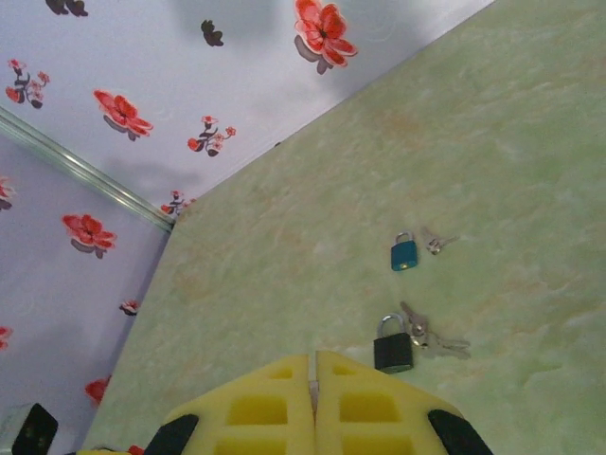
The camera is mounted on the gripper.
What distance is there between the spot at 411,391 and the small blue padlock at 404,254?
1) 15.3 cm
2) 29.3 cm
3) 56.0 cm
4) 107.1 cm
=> 2) 29.3 cm
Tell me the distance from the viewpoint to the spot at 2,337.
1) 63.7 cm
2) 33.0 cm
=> 1) 63.7 cm
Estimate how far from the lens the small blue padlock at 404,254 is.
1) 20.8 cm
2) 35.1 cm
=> 2) 35.1 cm
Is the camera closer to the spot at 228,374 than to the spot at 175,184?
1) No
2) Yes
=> 2) Yes
